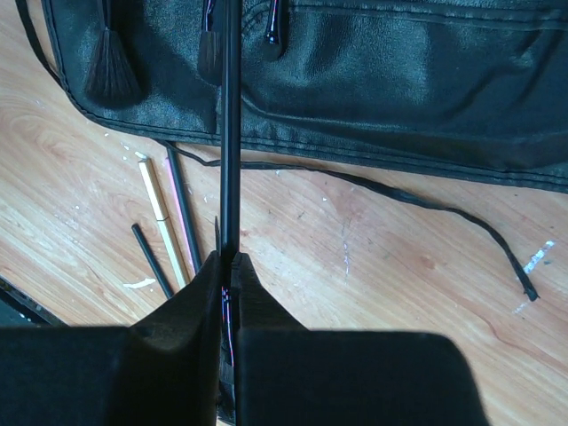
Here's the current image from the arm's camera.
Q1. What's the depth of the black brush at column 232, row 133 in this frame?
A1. Maybe 13.3 centimetres.

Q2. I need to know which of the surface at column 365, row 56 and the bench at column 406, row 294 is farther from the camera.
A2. the bench at column 406, row 294

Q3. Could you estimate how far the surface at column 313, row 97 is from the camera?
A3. Maybe 18.1 centimetres.

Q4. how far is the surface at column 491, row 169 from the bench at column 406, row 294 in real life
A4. I get 8.3 centimetres.

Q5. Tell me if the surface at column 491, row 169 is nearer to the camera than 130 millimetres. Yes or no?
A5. no

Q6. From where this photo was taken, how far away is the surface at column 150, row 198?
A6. Roughly 23.9 centimetres from the viewpoint.

